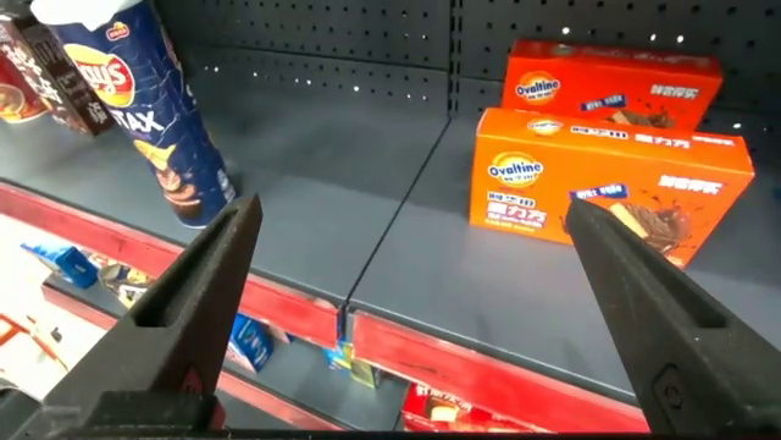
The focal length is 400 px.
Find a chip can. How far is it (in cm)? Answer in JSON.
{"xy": [153, 124], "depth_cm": 31.2}
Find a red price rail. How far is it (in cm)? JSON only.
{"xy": [463, 355], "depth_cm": 29.0}
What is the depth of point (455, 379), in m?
0.30
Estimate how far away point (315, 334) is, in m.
0.34
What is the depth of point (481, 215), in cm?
35.8
